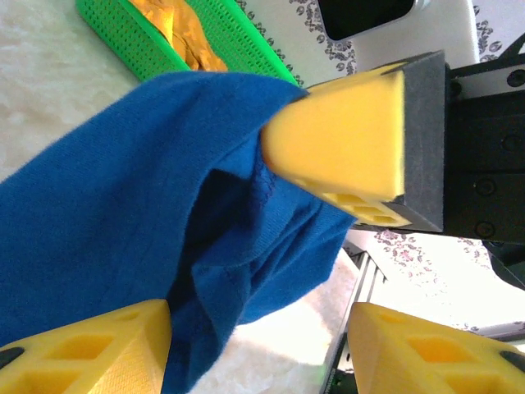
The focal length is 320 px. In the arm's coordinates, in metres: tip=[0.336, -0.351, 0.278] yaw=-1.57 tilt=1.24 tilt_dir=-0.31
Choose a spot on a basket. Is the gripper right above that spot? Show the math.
Basket: at (134, 38)
Going straight down, the gripper lands at: (244, 323)
Offset right in the image ≈ -0.056 m
Offset up in the image ≈ 0.386 m
Image right, in the arm's axes = (cos(yaw), sin(yaw)) = (cos(-1.57), sin(-1.57)) = (0.001, -1.000)
Image up, in the arm's axes = (-sin(yaw), cos(yaw)) = (1.000, 0.001)
Move = offset right × image right + offset up × image up = -0.056 × (0.001, -1.000) + 0.386 × (1.000, 0.001) = (0.386, 0.056) m
Goal = tip + move = (0.336, -0.351) + (0.386, 0.056) = (0.722, -0.295) m
Distance to move = √(0.386² + 0.056²) = 0.390 m
Lined up (within 0.02 m)? 0.390 ≥ 0.02, so no
